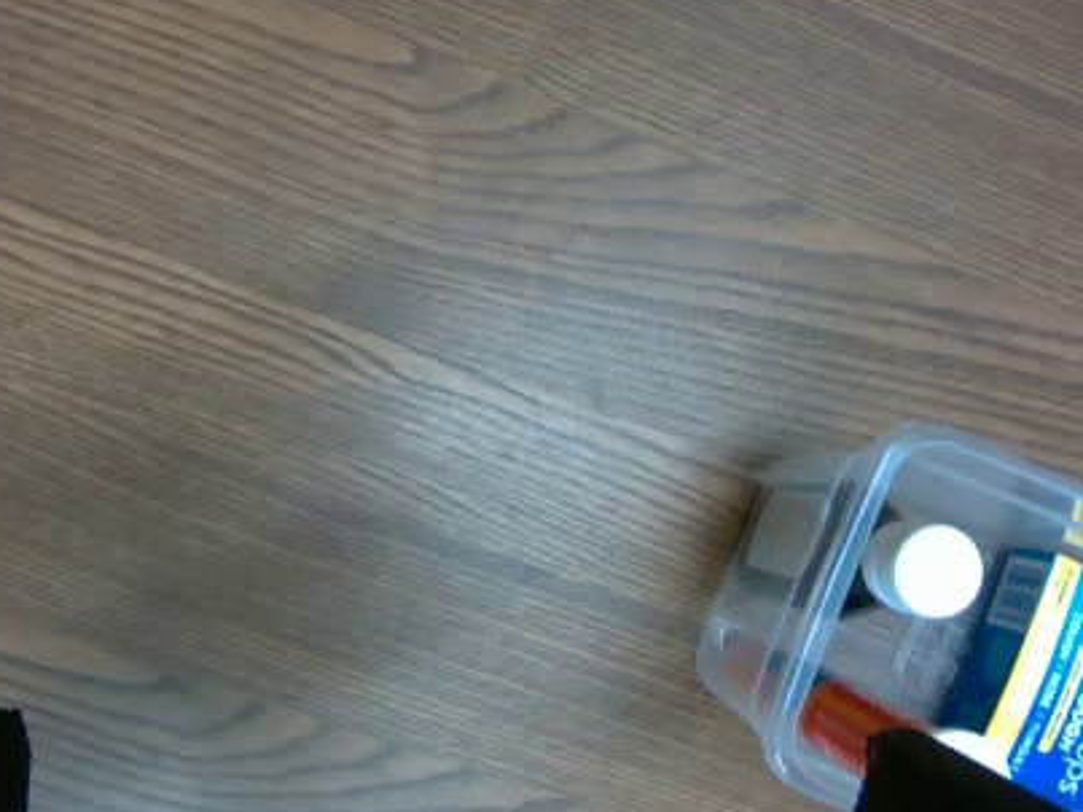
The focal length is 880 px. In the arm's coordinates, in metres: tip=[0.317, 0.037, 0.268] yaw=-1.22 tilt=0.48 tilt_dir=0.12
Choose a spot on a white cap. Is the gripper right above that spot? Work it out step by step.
White cap: pixel (925, 568)
Going straight down, the gripper lands at: (361, 533)
Offset right in the picture ≈ 0.172 m
Offset up in the picture ≈ 0.000 m
Picture right, in the arm's axes = (cos(yaw), sin(yaw)) = (cos(-1.22), sin(-1.22)) = (0.344, -0.939)
Picture up, in the arm's axes = (-sin(yaw), cos(yaw)) = (0.939, 0.344)
Move = offset right × picture right + offset up × picture up = 0.172 × (0.344, -0.939) + 0.000 × (0.939, 0.344) = (0.059, -0.162) m
Target = tip + move = (0.317, 0.037) + (0.059, -0.162) = (0.376, -0.125) m
Distance to move = √(0.059² + (-0.162)²) = 0.172 m
Lined up (within 0.02 m)? 0.172 ≥ 0.02, so no
